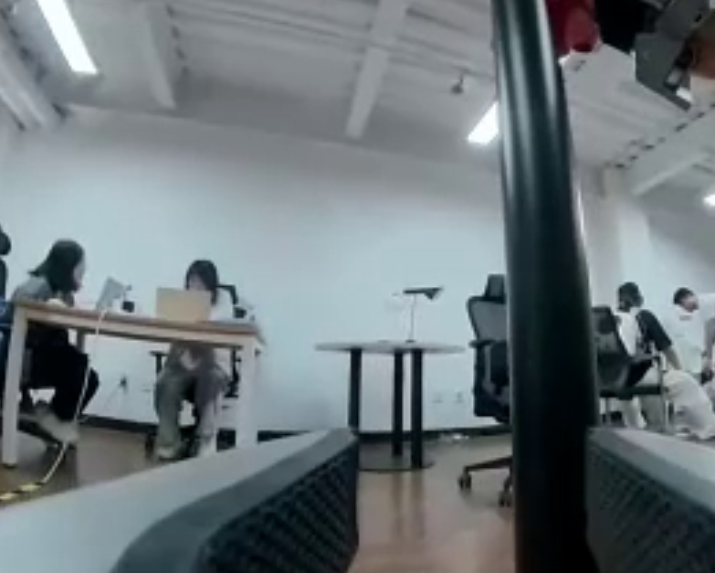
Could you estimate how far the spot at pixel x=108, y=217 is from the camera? 333.0 cm
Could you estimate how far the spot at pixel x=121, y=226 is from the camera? 333.4 cm
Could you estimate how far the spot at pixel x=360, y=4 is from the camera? 249.9 cm
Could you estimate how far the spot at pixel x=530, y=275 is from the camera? 20.6 cm
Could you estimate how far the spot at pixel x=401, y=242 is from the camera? 363.1 cm
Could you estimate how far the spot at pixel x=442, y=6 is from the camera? 239.8 cm
